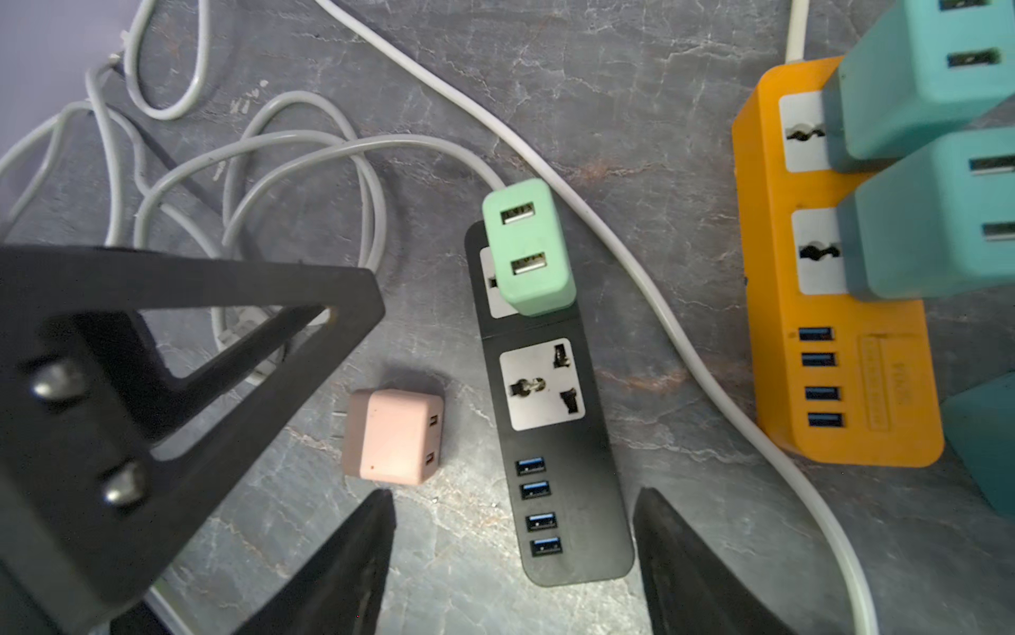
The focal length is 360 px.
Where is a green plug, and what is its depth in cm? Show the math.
Position in the image: (519, 210)
Edges: (493, 256), (564, 240)
Span in pixels = √((564 − 493)² + (256 − 240)²) = 73 px
Actual span ≈ 2.6 cm
Depth = focal length × actual span / span in pixels = 360 × 2.6 / 73 = 12.8 cm
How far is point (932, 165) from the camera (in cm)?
10.6
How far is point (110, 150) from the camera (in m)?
0.262
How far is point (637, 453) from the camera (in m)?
0.180
